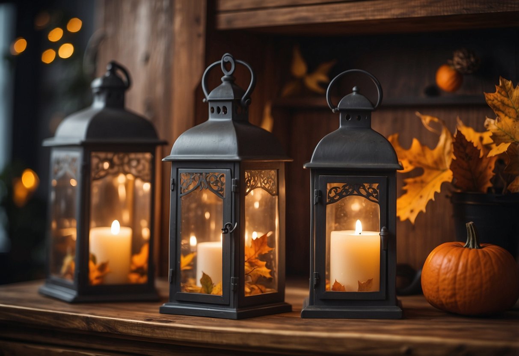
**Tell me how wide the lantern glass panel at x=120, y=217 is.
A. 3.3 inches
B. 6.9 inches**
A

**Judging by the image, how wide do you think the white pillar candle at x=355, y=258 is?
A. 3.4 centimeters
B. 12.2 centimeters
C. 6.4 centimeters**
C

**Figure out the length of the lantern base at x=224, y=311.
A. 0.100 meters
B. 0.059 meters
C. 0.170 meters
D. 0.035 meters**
C

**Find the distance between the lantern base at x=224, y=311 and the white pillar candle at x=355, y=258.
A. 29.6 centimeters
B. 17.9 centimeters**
B

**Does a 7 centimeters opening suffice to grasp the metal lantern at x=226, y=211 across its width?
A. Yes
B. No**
B

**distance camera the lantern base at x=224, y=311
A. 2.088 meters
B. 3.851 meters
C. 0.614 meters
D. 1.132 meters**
D

